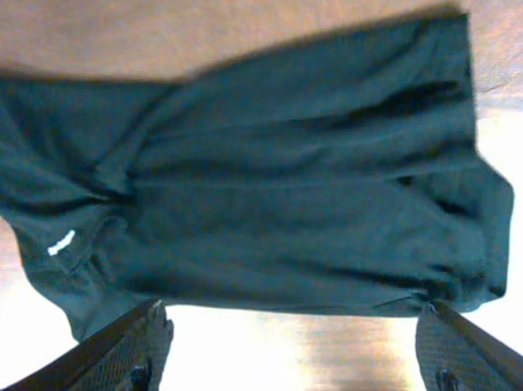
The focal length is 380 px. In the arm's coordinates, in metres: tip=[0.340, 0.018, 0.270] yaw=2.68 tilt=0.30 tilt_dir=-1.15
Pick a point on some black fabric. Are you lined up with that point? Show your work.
Black fabric: at (278, 187)
Going straight down, the gripper lands at: (360, 153)
Gap right in the image ≈ -0.079 m
Gap up in the image ≈ -0.038 m
Image right, in the arm's axes = (cos(yaw), sin(yaw)) = (cos(2.68), sin(2.68)) = (-0.895, 0.445)
Image up, in the arm's axes = (-sin(yaw), cos(yaw)) = (-0.445, -0.895)
Move = gap right * image right + gap up * image up = -0.079 * (-0.895, 0.445) + (-0.038) * (-0.445, -0.895) = (0.088, -0.001) m
Target = tip + move = (0.340, 0.018) + (0.088, -0.001) = (0.428, 0.017) m
Length of the move = sqrt(0.088^2 + (-0.001)^2) = 0.088 m
Lined up (within 0.02 m)? 0.088 >= 0.02, so no
